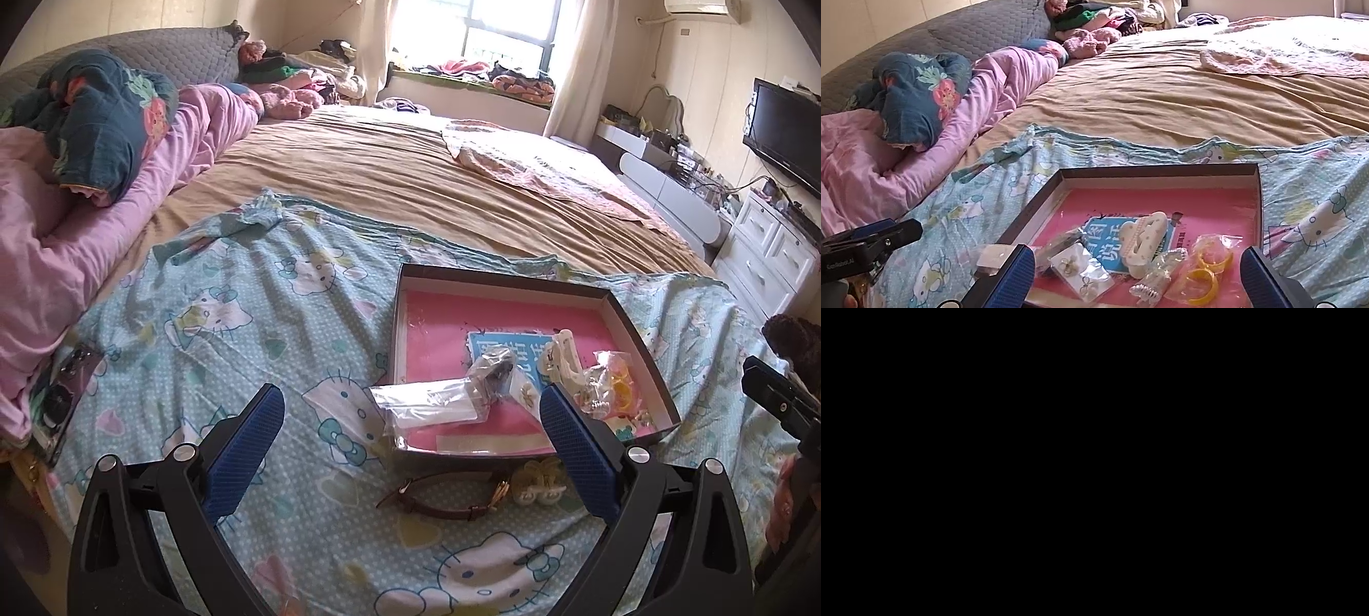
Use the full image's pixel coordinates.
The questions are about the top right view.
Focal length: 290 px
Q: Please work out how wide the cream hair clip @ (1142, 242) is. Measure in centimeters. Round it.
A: roughly 4 cm
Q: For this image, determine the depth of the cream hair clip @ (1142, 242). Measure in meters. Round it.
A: roughly 0.29 m
